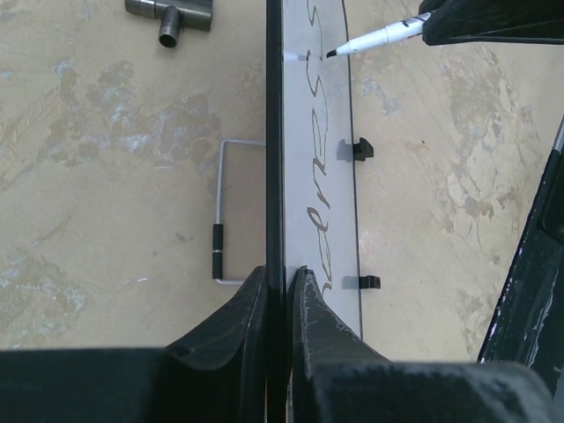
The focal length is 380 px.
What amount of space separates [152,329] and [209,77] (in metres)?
0.269

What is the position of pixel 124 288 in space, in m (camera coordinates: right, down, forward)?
(-0.147, 0.073, 0.363)

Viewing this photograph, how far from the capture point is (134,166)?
38.7 centimetres

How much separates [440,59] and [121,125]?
420 millimetres

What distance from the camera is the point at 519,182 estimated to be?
1.661 feet

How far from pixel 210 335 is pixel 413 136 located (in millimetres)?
452

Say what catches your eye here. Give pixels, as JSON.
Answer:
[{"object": "bent wire stand", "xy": [218, 248]}, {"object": "metal fitting", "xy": [170, 14]}]

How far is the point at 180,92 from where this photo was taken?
0.414 m

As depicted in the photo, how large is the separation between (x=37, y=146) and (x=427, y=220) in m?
0.427

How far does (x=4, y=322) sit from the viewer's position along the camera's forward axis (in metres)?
0.336

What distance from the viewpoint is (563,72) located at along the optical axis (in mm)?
572

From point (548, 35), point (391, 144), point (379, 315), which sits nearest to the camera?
point (548, 35)

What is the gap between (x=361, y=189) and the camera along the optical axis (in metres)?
0.445

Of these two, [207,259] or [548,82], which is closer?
[207,259]

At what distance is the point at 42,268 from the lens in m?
0.351

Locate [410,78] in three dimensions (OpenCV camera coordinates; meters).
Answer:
(0.171, -0.176, 0.494)

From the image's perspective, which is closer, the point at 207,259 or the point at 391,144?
the point at 207,259

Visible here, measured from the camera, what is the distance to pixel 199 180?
40.0cm
